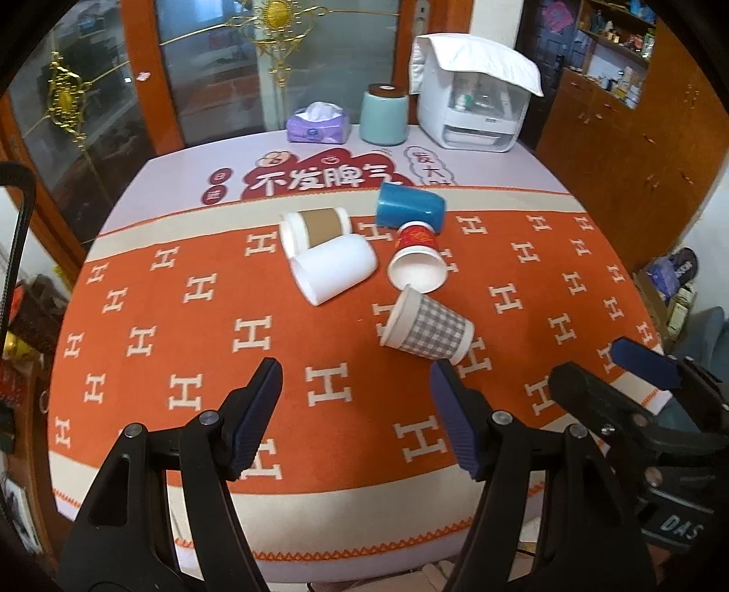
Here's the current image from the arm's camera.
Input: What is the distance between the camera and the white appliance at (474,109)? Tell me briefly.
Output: I'd estimate 526mm.
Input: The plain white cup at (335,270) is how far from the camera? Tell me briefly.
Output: Estimated at 326mm.
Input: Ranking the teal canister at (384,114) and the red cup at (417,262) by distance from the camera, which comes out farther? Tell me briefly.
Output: Looks like the teal canister.
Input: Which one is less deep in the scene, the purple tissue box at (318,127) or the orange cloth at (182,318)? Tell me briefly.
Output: Going with the orange cloth.
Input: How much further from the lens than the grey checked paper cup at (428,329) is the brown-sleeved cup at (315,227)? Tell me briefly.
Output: Around 77mm deeper.
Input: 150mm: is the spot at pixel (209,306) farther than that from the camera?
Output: yep
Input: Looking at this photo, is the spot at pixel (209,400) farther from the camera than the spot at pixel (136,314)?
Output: nope
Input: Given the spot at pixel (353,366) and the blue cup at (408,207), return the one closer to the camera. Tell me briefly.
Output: The spot at pixel (353,366) is closest.
